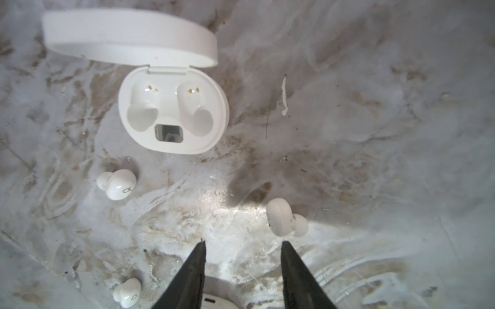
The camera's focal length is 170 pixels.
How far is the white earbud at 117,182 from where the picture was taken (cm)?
About 11 cm

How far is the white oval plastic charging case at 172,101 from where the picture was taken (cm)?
About 8 cm

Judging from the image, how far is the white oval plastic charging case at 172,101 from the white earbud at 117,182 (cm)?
About 7 cm

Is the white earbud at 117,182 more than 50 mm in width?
No

